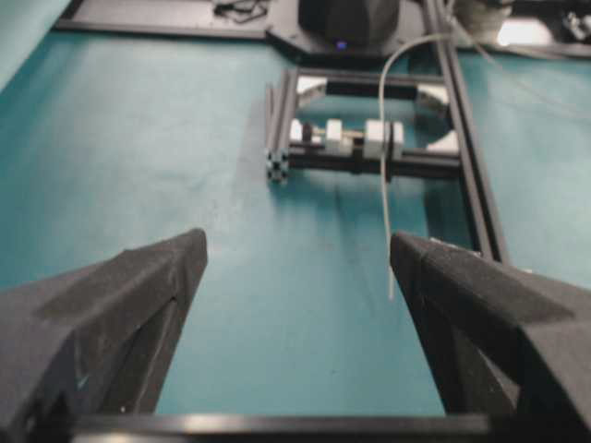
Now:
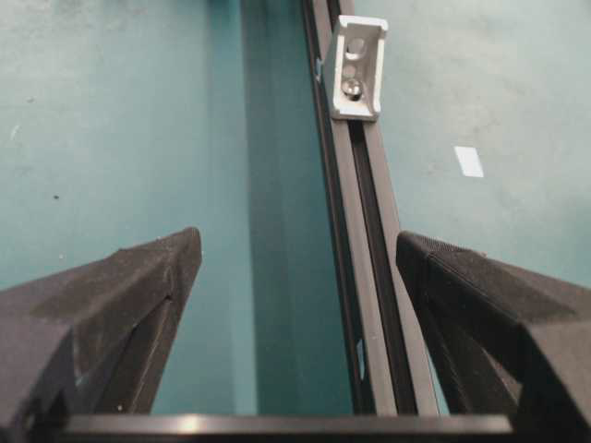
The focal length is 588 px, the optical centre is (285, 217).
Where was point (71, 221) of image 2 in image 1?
[342, 387]
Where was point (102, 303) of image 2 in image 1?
on the gripper
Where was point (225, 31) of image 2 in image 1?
hidden
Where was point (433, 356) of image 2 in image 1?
on the gripper
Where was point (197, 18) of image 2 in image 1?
hidden
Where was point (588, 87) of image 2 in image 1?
out of view
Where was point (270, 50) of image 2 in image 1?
hidden
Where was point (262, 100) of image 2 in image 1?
hidden
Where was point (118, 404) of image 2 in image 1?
on the gripper
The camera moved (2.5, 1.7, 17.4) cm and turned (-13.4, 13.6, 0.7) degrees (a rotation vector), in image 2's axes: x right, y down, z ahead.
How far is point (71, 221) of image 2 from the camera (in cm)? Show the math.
In image 1: (342, 387)
Lens distortion: small
With the camera's turn undone = (342, 387) rotated by (13.4, -13.6, -0.7) degrees = (203, 245)
Parallax in x = 203 − 71 = 132 px
Pixels from centre = 203 − 285 = -82 px
Depth = (focal length × move right − pixels from centre × move ahead) / parallax = (588 × 2.5 − (-82) × 17.4) / 132 = (1470 − (-1426.8)) / 132 = 2896.8 / 132 = 21.9 cm
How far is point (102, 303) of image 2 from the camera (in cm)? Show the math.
In image 1: it moves with the camera, so can't triangulate
Depth ≈ 9.9 cm
